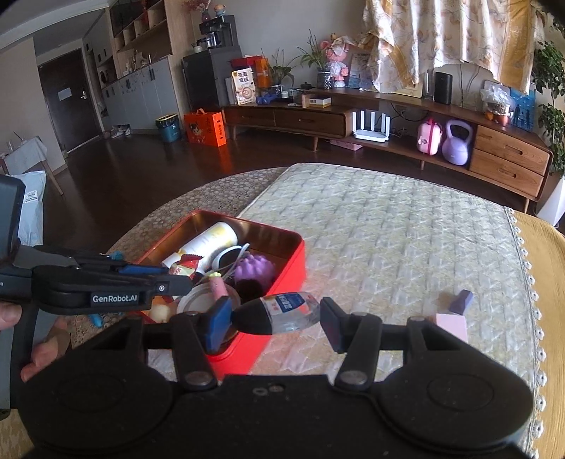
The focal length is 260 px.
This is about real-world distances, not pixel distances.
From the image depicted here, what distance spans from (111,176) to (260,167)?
163.4 centimetres

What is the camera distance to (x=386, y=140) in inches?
61.95

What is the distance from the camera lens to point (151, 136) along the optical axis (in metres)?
3.032

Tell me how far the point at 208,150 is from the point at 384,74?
1.571 meters

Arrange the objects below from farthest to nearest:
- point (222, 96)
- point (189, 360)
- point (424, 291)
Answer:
point (222, 96)
point (424, 291)
point (189, 360)

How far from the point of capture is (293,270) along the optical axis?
298 millimetres

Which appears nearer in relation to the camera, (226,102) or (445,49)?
(445,49)

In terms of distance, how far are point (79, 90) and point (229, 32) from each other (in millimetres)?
3593

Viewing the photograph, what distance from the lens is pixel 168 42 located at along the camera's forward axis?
2.157 m

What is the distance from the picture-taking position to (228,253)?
0.337 meters

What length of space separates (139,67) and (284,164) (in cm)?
291.8

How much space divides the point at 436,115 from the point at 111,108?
4.691 metres

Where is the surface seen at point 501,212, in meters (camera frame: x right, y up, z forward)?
(0.474, 0.061, 0.403)

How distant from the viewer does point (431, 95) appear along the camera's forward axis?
51.89 inches

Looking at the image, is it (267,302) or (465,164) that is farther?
(465,164)

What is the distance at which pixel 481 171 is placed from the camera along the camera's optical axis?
1142 millimetres

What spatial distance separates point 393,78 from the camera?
1.363 metres

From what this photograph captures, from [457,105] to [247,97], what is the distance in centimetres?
167.2

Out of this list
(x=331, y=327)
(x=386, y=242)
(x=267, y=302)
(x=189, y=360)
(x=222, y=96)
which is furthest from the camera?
(x=222, y=96)

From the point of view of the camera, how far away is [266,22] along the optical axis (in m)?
1.655

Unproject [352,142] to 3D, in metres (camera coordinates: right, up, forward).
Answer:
(0.496, 0.659, 1.616)

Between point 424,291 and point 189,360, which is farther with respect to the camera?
point 424,291

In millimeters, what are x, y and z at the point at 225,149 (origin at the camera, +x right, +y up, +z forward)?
(-446, 783, 2135)
